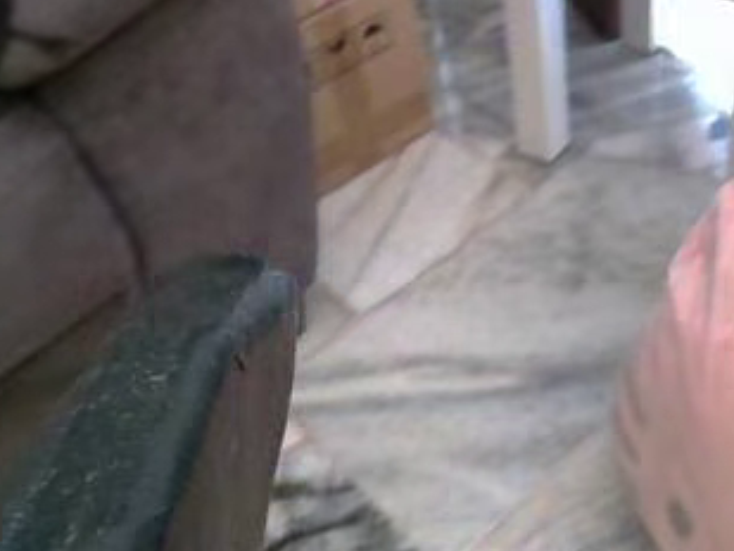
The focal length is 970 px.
Operator: Compute the depth of the spot at pixel <134, 331> in camera coordinates. In centimetres, please. Reply in plain English.
Robot: Around 7.9 cm.
Operator: depth of the spot at pixel <148, 333>
In centimetres, please. Reply in plain English.
Robot: Depth: 7.9 cm.
Operator: How far from the camera would you say the spot at pixel <675, 352> is, in centimetres? Reply in plain English.
Robot: I'd estimate 68.8 cm.
Operator: What depth would a depth sensor at the camera report for the spot at pixel <300, 547>, in centimetres? Reply in plain English.
Robot: 87.4 cm or so.
Operator: what is distance of the spot at pixel <618, 402> to the camera
In centimetres, please. Reply in plain English.
Robot: Depth: 82.7 cm.
Operator: depth from camera for the spot at pixel <730, 224>
In centimetres, please. Reply in plain English.
Robot: The camera is 66.8 cm from the spot at pixel <730, 224>.
Operator: does the spot at pixel <587, 96> sit further than 50 cm away from the lens
Robot: Yep
